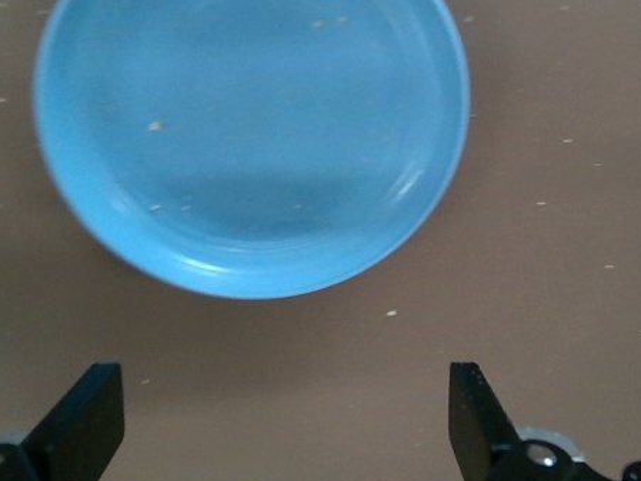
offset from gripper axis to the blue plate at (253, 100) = 1.0 inches to the left, 3.3 inches up
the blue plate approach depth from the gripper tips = 4.6 inches
